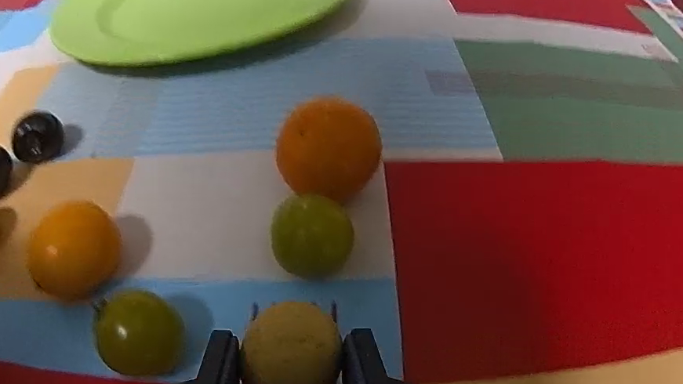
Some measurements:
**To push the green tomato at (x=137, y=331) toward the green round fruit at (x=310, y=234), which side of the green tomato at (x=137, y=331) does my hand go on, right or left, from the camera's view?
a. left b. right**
a

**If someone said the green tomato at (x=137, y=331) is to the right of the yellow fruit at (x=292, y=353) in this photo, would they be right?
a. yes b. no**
b

